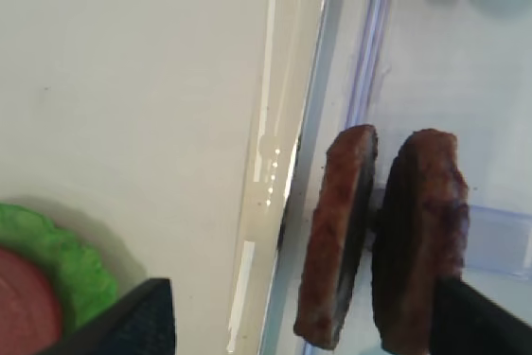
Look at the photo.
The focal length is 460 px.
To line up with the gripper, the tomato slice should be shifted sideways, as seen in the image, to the right.
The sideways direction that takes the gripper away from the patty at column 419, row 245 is left.
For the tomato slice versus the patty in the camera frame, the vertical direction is down.
